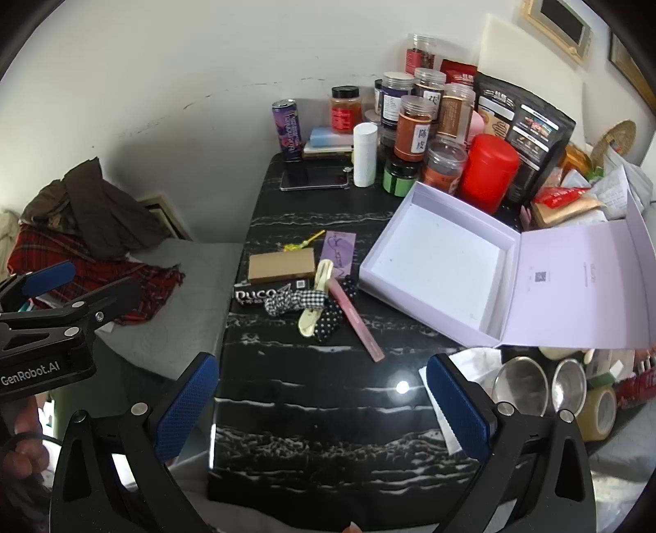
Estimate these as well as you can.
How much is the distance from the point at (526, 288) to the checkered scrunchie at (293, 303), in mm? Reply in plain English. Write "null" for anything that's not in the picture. The point at (526, 288) and the checkered scrunchie at (293, 303) are 335 mm apart.
